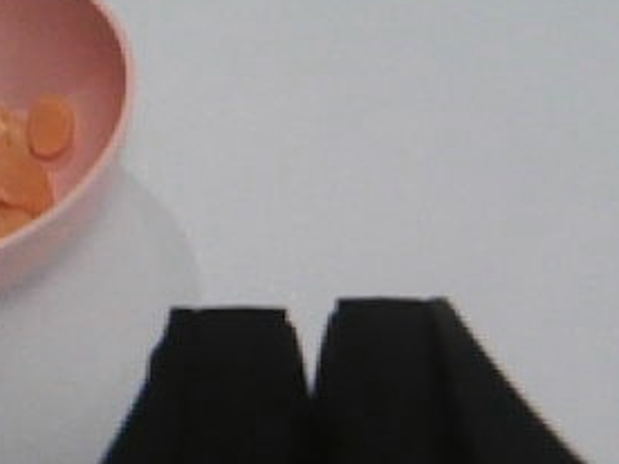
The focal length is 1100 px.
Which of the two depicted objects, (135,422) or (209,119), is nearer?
(135,422)

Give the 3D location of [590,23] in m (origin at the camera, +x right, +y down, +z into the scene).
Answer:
(0.113, -0.084, 0.440)

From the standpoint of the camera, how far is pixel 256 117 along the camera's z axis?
0.402 meters

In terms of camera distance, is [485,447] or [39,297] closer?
[485,447]

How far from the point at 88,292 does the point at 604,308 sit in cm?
16.6

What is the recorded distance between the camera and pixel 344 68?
0.420 metres

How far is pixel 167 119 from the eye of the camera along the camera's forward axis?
0.399 meters

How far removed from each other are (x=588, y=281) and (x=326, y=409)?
0.285m

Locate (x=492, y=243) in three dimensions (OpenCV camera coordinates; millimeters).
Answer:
(61, 3, 377)

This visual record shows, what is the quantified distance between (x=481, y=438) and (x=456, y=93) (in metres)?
0.334

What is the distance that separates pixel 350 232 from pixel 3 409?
0.406 feet

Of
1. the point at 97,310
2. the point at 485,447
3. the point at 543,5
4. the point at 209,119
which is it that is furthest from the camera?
the point at 543,5

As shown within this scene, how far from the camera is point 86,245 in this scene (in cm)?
36.8

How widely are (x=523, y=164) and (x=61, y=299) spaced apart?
0.549 feet

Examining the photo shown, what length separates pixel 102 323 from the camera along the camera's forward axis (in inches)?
13.89

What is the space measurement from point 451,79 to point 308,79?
55mm

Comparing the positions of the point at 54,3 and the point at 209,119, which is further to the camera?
the point at 209,119

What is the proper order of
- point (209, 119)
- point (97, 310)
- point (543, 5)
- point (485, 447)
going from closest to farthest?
point (485, 447)
point (97, 310)
point (209, 119)
point (543, 5)

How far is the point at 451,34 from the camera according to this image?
17.06 inches

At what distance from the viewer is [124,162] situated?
1.275ft

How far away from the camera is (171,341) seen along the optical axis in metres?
0.109

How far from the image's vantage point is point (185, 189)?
382mm

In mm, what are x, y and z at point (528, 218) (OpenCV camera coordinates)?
(75, -5, 384)
